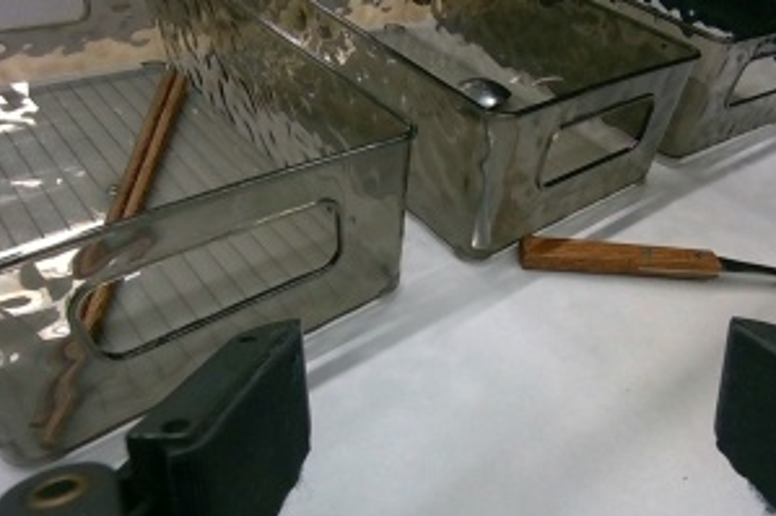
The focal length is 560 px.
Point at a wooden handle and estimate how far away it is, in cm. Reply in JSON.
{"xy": [548, 252], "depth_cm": 26.6}
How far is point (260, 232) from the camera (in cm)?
25.9
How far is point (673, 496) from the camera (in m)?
0.19
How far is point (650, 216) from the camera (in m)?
0.32
